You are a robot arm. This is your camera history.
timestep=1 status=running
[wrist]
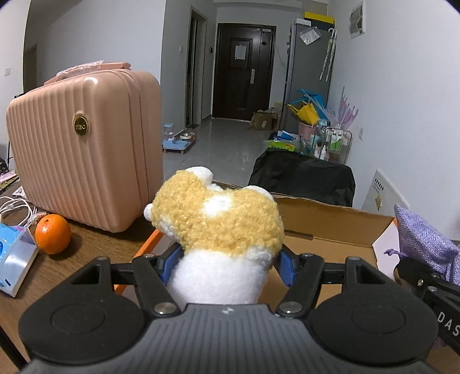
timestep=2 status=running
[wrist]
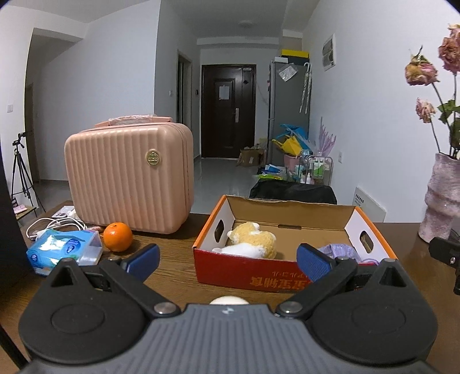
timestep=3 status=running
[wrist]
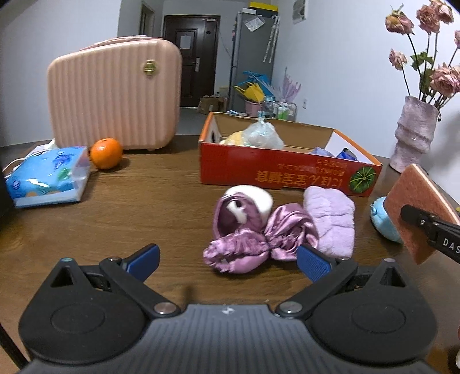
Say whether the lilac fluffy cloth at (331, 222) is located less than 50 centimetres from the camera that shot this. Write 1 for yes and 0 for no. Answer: 1
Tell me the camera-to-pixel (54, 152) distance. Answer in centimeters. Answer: That's 26.7 centimetres.
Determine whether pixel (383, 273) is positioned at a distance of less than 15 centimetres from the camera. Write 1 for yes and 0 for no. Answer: 1
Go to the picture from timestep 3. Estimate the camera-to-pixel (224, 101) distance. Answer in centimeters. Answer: The depth is 389.0 centimetres.
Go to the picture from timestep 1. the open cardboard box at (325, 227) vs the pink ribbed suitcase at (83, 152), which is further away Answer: Looks like the open cardboard box.
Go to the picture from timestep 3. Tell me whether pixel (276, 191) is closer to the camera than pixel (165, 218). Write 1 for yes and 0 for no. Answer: 0
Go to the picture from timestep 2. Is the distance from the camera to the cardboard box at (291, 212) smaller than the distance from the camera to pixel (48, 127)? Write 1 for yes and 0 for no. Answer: 1
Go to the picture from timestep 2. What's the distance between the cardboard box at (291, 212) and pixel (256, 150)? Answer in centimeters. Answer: Somewhere around 378.4 centimetres.
